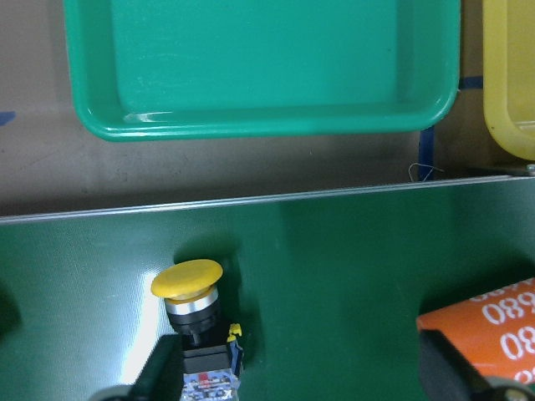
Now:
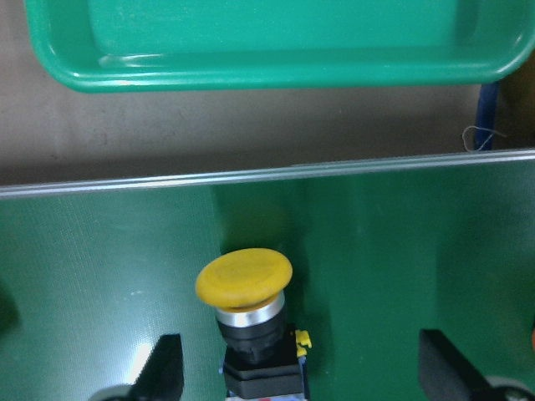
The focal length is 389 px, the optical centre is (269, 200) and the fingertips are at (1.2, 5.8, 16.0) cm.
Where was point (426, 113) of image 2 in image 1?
[378, 153]
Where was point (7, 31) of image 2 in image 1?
[53, 95]
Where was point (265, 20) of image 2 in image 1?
[250, 86]
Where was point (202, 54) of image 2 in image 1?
[202, 111]
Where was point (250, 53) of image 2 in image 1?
[239, 110]
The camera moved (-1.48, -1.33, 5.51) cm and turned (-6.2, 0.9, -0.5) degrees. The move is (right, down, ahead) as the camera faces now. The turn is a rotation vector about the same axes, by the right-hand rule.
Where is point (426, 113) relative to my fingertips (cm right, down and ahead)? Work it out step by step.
Same point in image 1: (378, 153)
Lens distortion: small
Corrected for the turn = (378, 153) rotated by (6.2, -0.9, 0.5) degrees = (374, 111)
Disparity in x = 374 - 426 = -52 px
Pixels from centre = 374 - 269 = 105 px
Depth = (focal length * move right - pixels from centre * move ahead) / disparity = (389 * (-1.48) - 105 * 5.51) / (-52) = (-575.72 - 578.55) / (-52) = -1154.27 / (-52) = 22.2 cm
Right of the camera = (x - centre x) * depth / focal length = (426 - 269) * 22.2 / 389 = 9.0 cm
Down from the camera = (y - centre y) * depth / focal length = (113 - 200) * 22.2 / 389 = -5.0 cm
Offset = (right, down, depth) - fingertips = (9.0, -5.0, 22.2) - (1.2, 5.8, 16.0) = (7.8, -10.8, 6.2) cm
If I closed now, would that point be between the fingertips? no
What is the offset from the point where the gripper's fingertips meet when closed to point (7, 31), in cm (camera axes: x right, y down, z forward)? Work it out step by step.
Same point in image 1: (53, 95)
Lens distortion: small
Corrected for the turn = (53, 95) rotated by (6.2, -0.9, 0.5) degrees = (38, 45)
Disparity in x = 38 - 7 = 31 px
Pixels from centre = 38 - 269 = -231 px
Depth = (focal length * move right - pixels from centre * move ahead) / disparity = (389 * (-1.48) - (-231) * 5.51) / 31 = (-575.72 - (-1272.81)) / 31 = 697.09 / 31 = 22.5 cm
Right of the camera ~ -15.3 cm
Down from the camera ~ -9.9 cm
Offset = (right, down, depth) - fingertips = (-15.3, -9.9, 22.5) - (1.2, 5.8, 16.0) = (-16.5, -15.7, 6.5) cm
If I closed now, would that point be between the fingertips? no
